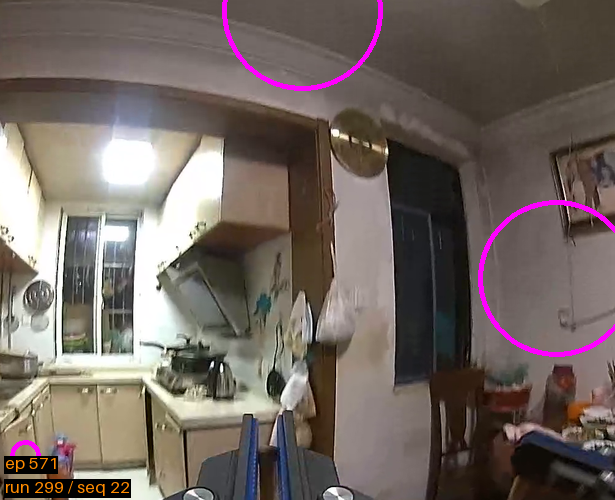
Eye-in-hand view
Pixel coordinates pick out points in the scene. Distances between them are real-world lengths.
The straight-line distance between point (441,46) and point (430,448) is 213 cm.
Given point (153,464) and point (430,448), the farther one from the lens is point (153,464).
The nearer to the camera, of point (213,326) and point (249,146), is point (249,146).
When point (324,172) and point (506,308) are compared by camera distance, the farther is point (506,308).
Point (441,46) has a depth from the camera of 168 cm.
